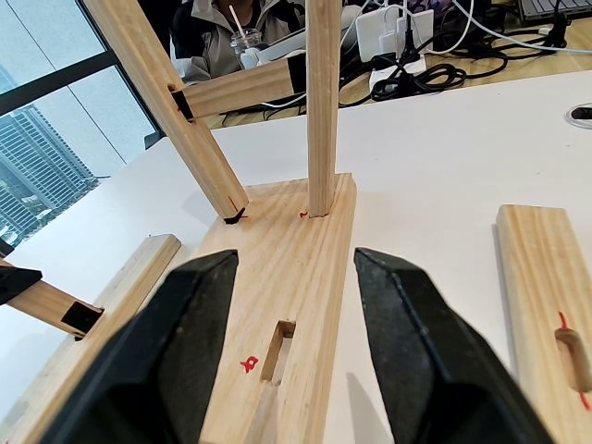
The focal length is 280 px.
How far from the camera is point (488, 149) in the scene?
0.919 ft

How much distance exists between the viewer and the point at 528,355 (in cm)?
13.4

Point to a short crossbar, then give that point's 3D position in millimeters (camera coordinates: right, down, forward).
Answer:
[42,303], at (-190, 49, 210)

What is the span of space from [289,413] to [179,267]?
0.103 meters

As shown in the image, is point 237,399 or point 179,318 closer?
point 179,318

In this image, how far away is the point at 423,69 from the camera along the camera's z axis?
45.4 centimetres

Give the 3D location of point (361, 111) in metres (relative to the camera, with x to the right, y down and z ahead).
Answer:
(0.103, -0.201, 0.444)

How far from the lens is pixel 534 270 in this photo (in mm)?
159

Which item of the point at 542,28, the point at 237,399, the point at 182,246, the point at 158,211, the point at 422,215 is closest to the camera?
the point at 237,399

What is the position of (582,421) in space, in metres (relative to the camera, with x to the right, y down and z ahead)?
(0.117, 0.074, 0.110)

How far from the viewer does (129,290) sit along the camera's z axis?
264 millimetres

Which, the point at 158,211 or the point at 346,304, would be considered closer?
the point at 346,304

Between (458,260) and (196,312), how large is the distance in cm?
19.4

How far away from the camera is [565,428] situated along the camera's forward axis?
0.362 ft

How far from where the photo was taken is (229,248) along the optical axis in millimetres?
249

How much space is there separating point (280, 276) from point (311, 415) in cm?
9.2

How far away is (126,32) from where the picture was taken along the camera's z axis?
0.691 ft

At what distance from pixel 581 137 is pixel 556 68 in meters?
0.208
